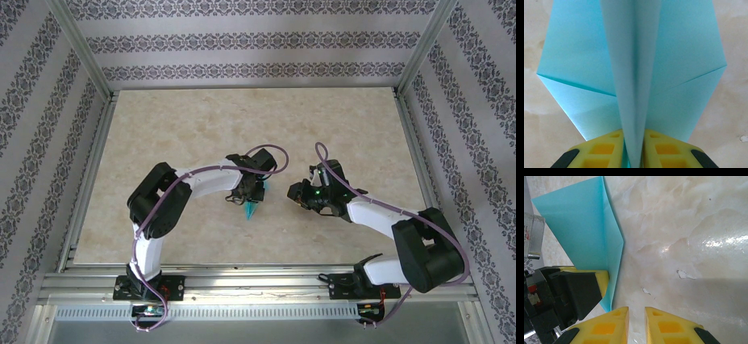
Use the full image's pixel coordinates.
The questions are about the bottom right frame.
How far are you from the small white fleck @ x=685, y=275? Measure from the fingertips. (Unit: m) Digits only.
0.052
